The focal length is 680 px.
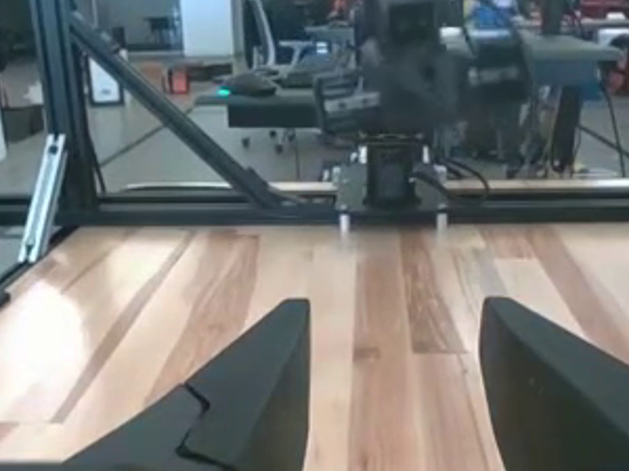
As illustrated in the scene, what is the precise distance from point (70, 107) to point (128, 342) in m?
0.333

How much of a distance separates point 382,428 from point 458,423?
4.6 centimetres

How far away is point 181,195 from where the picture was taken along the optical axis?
0.836 m

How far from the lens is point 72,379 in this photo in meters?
0.481

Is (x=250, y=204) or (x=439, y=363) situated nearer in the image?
(x=439, y=363)

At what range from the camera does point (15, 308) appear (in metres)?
0.590

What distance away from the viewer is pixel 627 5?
14.740ft

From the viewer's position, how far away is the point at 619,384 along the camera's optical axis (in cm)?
7.4

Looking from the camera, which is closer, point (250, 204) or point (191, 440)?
point (191, 440)

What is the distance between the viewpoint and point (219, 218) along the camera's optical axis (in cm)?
79.1

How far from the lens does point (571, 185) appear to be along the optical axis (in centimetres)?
84.1

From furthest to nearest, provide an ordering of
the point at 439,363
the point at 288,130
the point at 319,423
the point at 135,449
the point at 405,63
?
the point at 288,130 → the point at 405,63 → the point at 439,363 → the point at 319,423 → the point at 135,449

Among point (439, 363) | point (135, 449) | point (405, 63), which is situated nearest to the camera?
point (135, 449)

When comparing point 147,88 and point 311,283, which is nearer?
point 311,283

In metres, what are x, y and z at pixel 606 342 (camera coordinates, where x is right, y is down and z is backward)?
(0.218, 0.079, -0.504)

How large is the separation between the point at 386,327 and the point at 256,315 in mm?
108

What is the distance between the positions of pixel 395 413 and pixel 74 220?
506mm

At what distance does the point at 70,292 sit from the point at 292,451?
0.576 meters

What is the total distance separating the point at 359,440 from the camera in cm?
40.6

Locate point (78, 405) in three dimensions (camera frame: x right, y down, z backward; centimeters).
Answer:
(-15.3, 11.0, -45.0)

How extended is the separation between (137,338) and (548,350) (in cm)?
48.4

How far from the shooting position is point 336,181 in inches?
30.71

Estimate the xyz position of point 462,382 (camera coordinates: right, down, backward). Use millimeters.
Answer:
(100, 98, -460)
